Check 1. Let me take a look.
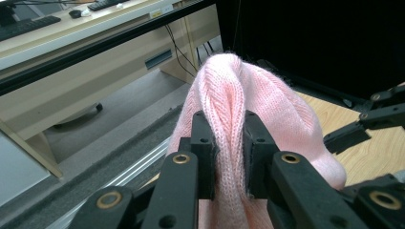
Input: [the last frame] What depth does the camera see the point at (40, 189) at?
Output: ~1162 mm
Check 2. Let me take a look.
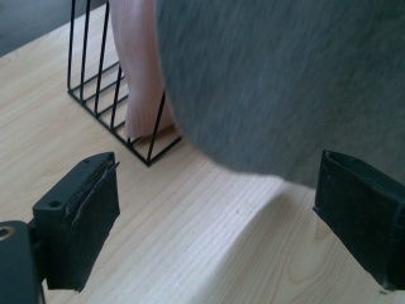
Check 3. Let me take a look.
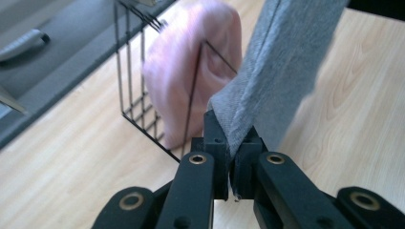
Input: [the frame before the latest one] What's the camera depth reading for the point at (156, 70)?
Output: ~218 mm
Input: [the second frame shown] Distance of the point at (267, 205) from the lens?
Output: ~249 mm
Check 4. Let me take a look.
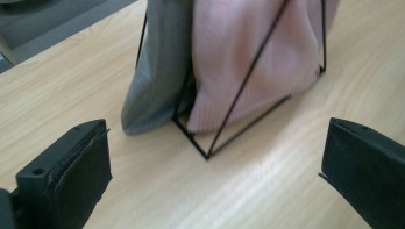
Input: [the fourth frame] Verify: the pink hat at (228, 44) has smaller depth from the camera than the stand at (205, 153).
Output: yes
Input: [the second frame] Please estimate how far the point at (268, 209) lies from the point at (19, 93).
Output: ~333 mm
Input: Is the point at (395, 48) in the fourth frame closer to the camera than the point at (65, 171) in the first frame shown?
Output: yes
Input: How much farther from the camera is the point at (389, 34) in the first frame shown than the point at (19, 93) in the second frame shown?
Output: 586 mm
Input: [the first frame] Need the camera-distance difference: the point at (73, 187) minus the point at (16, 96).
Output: ~203 mm
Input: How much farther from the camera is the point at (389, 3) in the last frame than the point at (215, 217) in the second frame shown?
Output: 148 mm
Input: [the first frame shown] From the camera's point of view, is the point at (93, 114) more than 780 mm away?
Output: yes
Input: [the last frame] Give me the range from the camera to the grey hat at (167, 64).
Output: ~212 mm
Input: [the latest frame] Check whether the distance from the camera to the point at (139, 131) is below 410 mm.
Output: yes
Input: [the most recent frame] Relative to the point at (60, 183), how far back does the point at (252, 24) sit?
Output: ~107 mm
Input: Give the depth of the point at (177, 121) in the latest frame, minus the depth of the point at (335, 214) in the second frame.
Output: 201 mm
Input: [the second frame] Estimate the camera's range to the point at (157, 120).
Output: ~249 mm
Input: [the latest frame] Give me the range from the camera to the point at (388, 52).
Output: ~338 mm
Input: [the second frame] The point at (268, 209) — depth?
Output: ~246 mm
